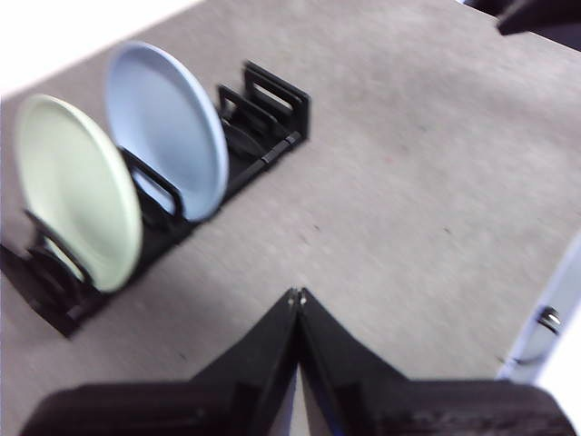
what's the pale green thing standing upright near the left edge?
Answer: It's a pale green plate.
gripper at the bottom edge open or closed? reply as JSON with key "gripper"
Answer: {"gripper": "closed"}
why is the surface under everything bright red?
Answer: It isn't red, the surface is a plain greyish colour.
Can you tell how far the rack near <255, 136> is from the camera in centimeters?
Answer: 59.1 centimeters.
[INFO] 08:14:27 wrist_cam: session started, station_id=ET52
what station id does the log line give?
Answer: The station id is ET52.
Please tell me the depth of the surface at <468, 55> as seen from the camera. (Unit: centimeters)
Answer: 74.2 centimeters.
